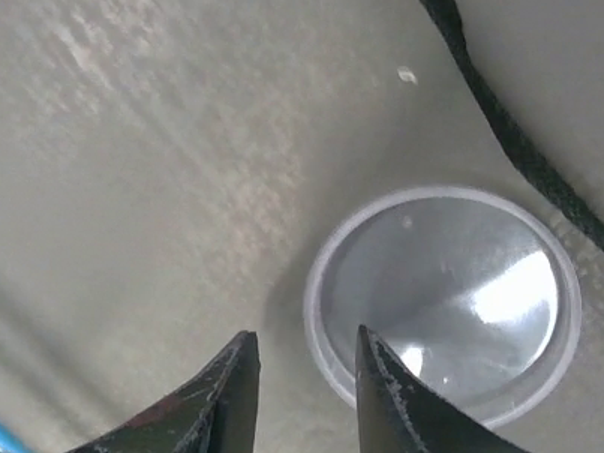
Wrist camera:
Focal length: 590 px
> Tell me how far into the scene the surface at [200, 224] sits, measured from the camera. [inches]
It's 6.0 in away.
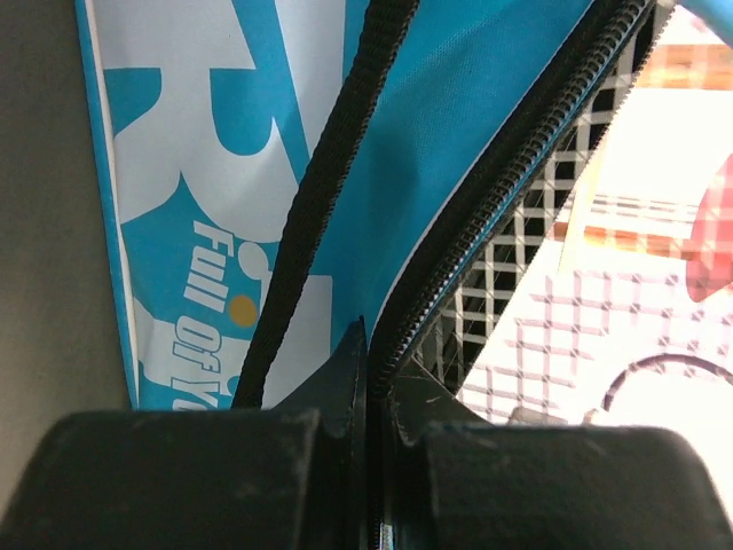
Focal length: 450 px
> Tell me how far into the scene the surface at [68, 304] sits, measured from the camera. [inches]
It's 7.0 in away.
